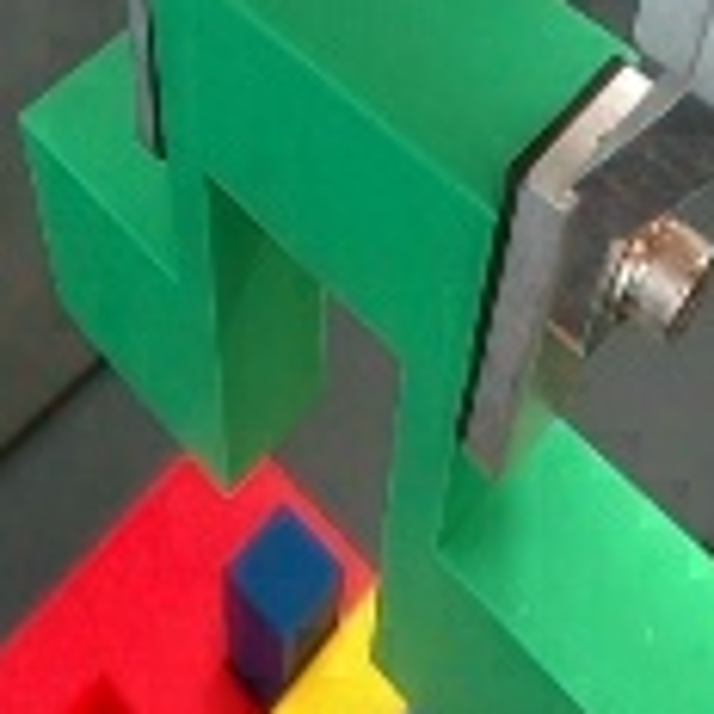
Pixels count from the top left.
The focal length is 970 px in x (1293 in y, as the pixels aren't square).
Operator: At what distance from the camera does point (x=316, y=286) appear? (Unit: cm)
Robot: 21.3 cm, roughly.
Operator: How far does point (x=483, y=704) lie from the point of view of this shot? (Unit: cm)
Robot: Roughly 17.6 cm from the viewpoint.
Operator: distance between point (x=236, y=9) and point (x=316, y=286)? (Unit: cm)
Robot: 8.0 cm or so.
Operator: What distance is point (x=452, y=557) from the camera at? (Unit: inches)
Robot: 6.5 in.
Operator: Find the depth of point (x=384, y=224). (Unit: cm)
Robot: Approximately 13.4 cm.
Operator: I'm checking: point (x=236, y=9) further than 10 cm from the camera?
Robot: Yes.
